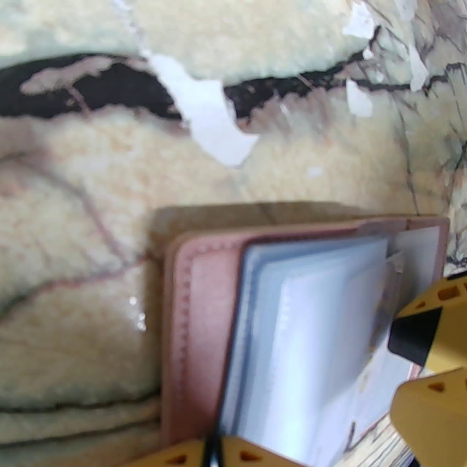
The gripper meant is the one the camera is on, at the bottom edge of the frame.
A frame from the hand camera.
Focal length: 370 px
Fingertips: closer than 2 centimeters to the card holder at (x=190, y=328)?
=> Nope.
